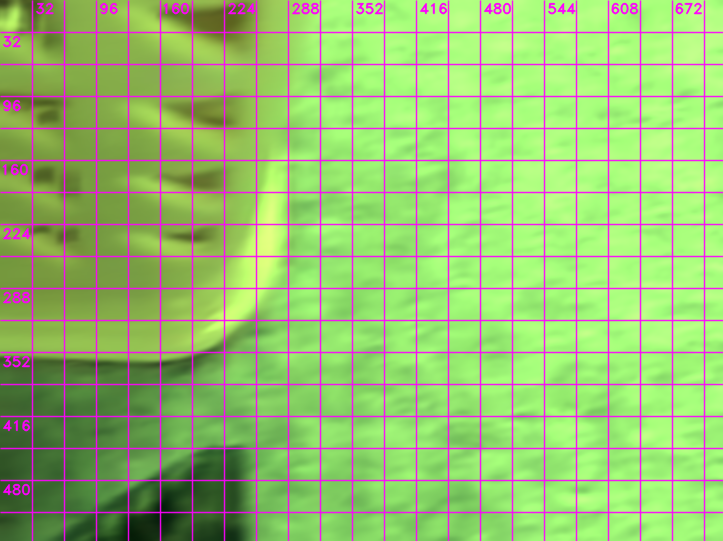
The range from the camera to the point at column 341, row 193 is 191mm.
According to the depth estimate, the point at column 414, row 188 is 193mm from the camera.
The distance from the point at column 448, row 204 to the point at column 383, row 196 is 10mm.
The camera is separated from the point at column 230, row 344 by 179mm.
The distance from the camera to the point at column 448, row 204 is 193mm.
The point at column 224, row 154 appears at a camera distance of 126mm.
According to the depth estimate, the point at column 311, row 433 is 177mm from the camera.
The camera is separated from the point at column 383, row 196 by 192mm.
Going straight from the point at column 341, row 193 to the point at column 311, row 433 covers 37mm.
